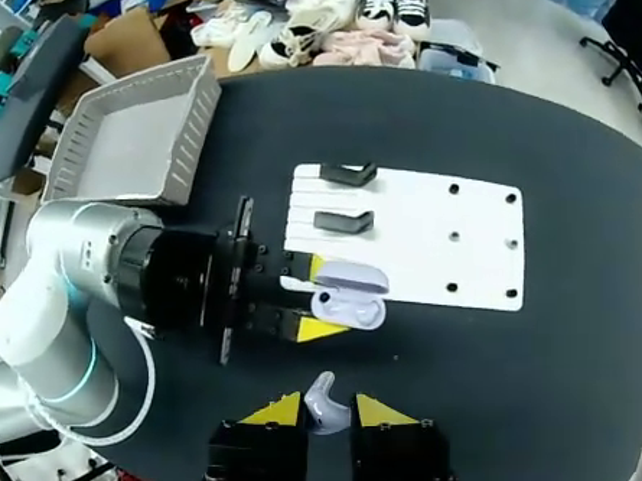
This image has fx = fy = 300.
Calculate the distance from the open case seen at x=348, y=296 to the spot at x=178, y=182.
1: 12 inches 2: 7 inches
1: 12 inches
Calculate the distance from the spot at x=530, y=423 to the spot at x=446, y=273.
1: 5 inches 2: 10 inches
2: 10 inches
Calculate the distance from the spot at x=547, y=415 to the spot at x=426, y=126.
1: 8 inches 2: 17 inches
2: 17 inches
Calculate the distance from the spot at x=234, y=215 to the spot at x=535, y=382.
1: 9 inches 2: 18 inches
2: 18 inches
